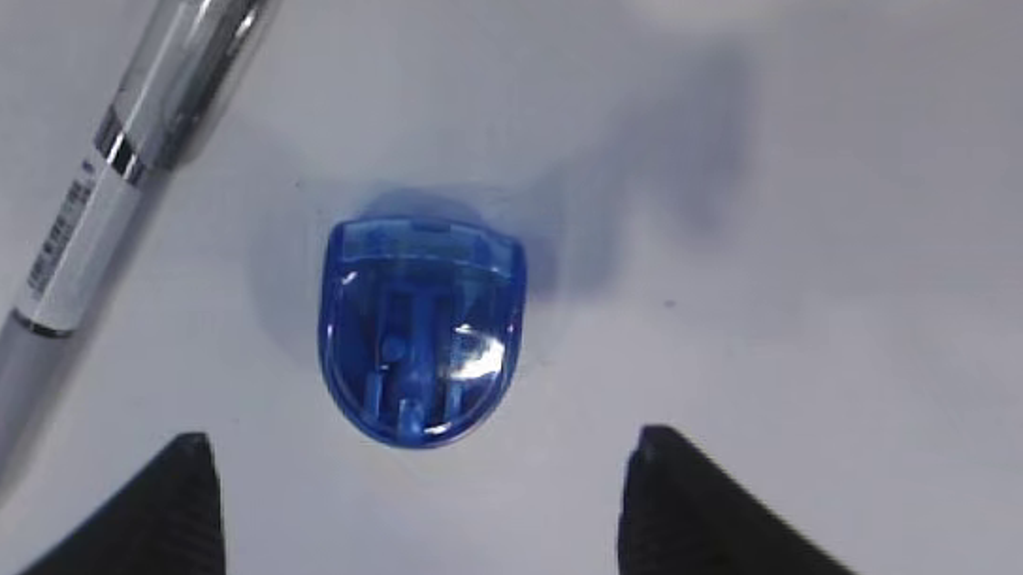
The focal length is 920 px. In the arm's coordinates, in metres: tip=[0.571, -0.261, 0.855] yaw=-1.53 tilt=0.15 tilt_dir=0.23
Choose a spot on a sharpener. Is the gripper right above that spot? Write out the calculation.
Sharpener: pixel (421, 328)
Going straight down, the gripper lands at: (416, 335)
Error right in the picture ~ 0.001 m
Error up in the picture ~ 0.001 m
Picture right, in the arm's axes = (cos(yaw), sin(yaw)) = (cos(-1.53), sin(-1.53)) = (0.041, -0.999)
Picture up, in the arm's axes = (-sin(yaw), cos(yaw)) = (0.999, 0.041)
Move = error right * picture right + error up * picture up = 0.001 * (0.041, -0.999) + 0.001 * (0.999, 0.041) = (0.001, -0.001) m
New position = tip + move = (0.571, -0.261) + (0.001, -0.001) = (0.572, -0.262) m
Length of the move = sqrt(0.001**2 + (-0.001)**2) = 0.001 m
Lined up (within 0.02 m)? 0.001 < 0.02, so yes
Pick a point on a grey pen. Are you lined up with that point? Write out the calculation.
Grey pen: pixel (121, 206)
Going straight down, the gripper lands at: (416, 335)
Error right in the picture ~ -0.053 m
Error up in the picture ~ 0.021 m
Picture right, in the arm's axes = (cos(yaw), sin(yaw)) = (cos(-1.53), sin(-1.53)) = (0.041, -0.999)
Picture up, in the arm's axes = (-sin(yaw), cos(yaw)) = (0.999, 0.041)
Move = error right * picture right + error up * picture up = -0.053 * (0.041, -0.999) + 0.021 * (0.999, 0.041) = (0.019, 0.054) m
New position = tip + move = (0.571, -0.261) + (0.019, 0.054) = (0.590, -0.207) m
Length of the move = sqrt(0.019**2 + 0.054**2) = 0.057 m
Lined up (within 0.02 m)? 0.057 >= 0.02, so no
